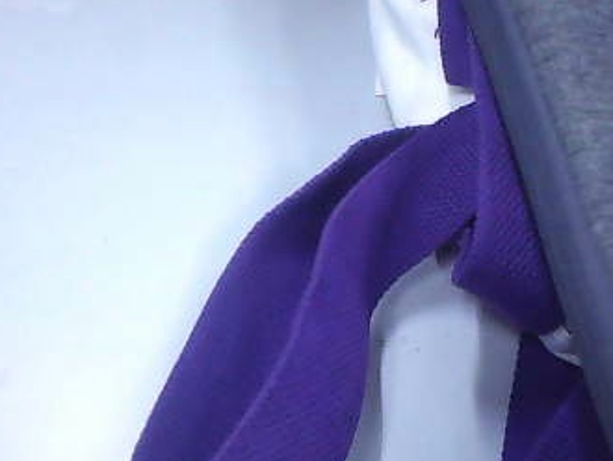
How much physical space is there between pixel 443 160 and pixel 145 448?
0.392ft

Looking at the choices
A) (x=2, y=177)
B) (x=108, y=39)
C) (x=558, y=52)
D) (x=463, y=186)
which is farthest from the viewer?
(x=108, y=39)

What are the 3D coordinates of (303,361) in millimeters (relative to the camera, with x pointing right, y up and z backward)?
(-1, -33, -211)

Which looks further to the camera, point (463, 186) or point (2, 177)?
point (2, 177)

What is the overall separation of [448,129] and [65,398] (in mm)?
138

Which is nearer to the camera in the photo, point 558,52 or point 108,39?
point 558,52

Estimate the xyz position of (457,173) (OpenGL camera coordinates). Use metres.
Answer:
(0.046, 0.017, -0.256)

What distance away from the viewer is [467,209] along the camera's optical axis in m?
0.257

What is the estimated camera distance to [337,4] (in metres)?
0.413

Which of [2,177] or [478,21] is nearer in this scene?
[478,21]

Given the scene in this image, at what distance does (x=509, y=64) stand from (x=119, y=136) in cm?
16.9

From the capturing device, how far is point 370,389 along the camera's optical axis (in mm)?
255

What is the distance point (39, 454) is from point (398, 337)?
0.109m

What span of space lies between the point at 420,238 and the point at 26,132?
166 millimetres

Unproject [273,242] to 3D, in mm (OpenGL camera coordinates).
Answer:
(-10, -4, -275)

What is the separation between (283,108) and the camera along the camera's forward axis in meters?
0.352

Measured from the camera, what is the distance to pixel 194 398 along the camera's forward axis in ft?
0.786

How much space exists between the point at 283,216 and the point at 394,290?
4.5 cm

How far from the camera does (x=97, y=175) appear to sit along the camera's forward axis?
320 millimetres

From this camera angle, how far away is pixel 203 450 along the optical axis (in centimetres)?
23.0

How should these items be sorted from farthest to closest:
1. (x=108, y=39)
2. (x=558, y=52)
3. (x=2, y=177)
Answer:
(x=108, y=39)
(x=2, y=177)
(x=558, y=52)

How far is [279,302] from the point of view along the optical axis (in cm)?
27.0

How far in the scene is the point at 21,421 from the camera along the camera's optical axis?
0.245m
